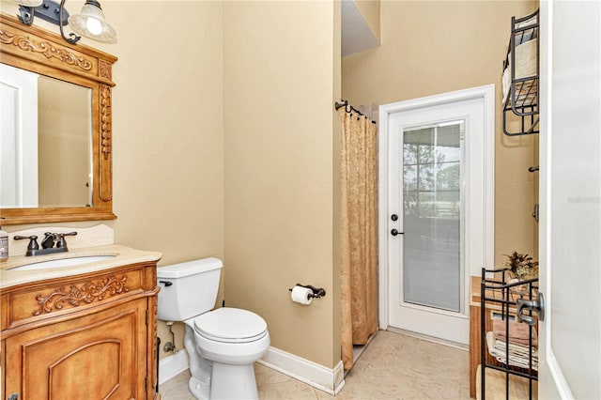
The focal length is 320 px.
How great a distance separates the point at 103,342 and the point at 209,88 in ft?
5.65

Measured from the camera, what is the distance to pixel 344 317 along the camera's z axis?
6.81 feet

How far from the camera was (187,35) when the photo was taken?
212cm

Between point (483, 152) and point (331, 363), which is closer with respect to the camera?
point (331, 363)

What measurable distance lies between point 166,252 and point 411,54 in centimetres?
242

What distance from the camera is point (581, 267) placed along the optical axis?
1.70 feet

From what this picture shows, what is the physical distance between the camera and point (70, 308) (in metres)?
1.13

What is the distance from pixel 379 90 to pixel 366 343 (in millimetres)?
2104

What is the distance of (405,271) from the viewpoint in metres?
2.73

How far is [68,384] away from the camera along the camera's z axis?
114 centimetres

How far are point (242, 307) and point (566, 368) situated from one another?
2.01 m

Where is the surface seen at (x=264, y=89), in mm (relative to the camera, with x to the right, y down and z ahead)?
(-248, -756, 2164)

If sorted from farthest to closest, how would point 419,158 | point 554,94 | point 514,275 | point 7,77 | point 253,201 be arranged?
1. point 419,158
2. point 253,201
3. point 514,275
4. point 7,77
5. point 554,94

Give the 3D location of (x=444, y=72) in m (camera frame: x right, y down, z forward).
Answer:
(1.13, -0.99, 2.47)

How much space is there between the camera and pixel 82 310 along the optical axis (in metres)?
1.16

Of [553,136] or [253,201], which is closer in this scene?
[553,136]

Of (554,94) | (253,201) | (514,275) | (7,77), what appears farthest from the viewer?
(253,201)

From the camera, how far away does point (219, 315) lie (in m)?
1.86

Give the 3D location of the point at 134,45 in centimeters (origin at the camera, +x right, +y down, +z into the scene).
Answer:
(-97, -90, 184)

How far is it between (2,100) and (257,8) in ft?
5.14

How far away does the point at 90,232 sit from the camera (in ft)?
5.44

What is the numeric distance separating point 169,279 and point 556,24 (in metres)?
1.92

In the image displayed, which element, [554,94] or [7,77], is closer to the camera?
[554,94]
